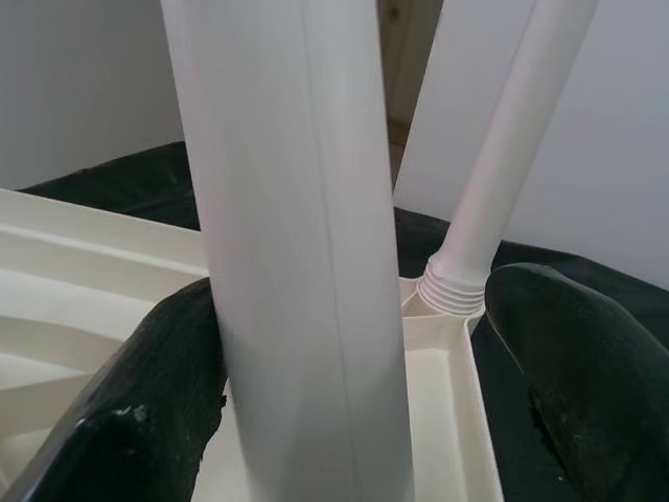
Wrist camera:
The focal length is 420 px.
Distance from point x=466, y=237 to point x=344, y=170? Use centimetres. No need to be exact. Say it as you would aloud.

Seventeen centimetres

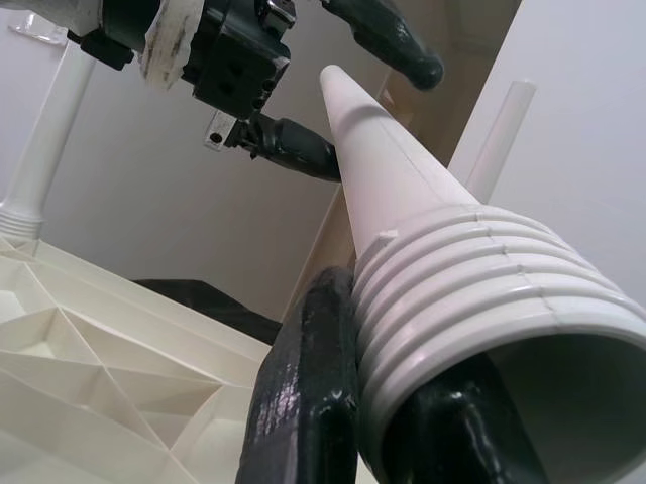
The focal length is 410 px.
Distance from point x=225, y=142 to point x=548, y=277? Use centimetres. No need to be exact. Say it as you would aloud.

Nineteen centimetres

